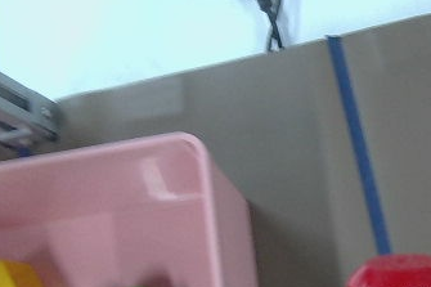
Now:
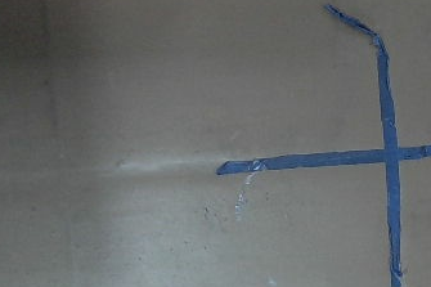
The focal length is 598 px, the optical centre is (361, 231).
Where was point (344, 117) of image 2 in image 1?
out of view
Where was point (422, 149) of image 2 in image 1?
out of view
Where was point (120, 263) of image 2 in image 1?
out of view
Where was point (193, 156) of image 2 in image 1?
out of view
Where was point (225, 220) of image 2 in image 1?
out of view
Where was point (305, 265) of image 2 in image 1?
out of view
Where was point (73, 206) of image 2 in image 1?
out of view
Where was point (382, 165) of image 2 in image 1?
out of view
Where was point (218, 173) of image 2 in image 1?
out of view
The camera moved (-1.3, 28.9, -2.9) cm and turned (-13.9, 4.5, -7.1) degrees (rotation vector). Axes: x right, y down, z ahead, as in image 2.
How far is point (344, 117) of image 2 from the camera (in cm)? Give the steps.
Same point in image 1: out of view, so can't triangulate
Estimated depth ≈ 45.1 cm
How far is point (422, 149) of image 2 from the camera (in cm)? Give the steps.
Same point in image 1: out of view, so can't triangulate
Estimated depth ≈ 45.2 cm
